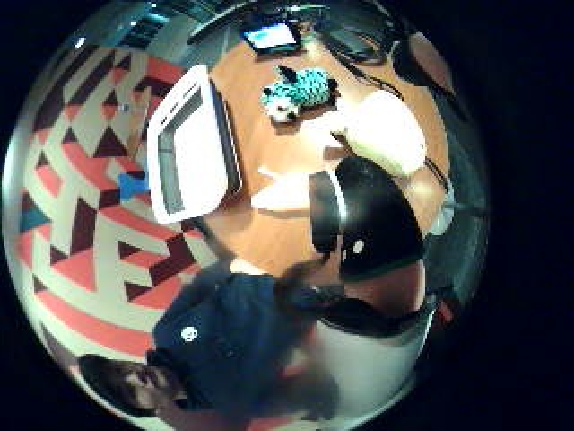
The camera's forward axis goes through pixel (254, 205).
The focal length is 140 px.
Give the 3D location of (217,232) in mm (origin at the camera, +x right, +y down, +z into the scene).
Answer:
(-111, 80, 411)

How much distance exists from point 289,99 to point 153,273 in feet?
5.417

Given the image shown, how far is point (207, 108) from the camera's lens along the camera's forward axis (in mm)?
228

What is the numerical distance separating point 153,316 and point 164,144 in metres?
1.275

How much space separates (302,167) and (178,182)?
15.45 inches

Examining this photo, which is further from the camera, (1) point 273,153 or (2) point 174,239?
(2) point 174,239

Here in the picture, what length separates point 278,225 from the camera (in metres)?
0.313

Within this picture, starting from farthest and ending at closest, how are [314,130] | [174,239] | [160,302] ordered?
[174,239] → [160,302] → [314,130]

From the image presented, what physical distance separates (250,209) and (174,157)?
0.340 meters

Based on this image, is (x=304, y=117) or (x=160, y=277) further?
(x=160, y=277)

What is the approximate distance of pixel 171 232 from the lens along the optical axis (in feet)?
5.364

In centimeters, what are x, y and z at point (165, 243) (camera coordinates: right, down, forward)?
(-107.1, 45.0, 147.0)

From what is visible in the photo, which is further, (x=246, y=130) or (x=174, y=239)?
(x=174, y=239)

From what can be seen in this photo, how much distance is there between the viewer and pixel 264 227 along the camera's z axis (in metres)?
0.333

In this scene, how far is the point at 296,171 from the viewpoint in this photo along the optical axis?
11.04 inches

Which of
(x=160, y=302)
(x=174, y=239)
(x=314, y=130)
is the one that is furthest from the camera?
(x=174, y=239)

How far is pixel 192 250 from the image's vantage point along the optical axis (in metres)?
1.607

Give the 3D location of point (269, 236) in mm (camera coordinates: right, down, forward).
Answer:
(36, 72, 328)

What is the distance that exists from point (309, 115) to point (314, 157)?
9.5cm

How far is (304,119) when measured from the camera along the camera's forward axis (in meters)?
0.260

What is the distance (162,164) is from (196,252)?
1468mm

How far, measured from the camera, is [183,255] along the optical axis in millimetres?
1481

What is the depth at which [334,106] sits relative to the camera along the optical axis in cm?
22.6
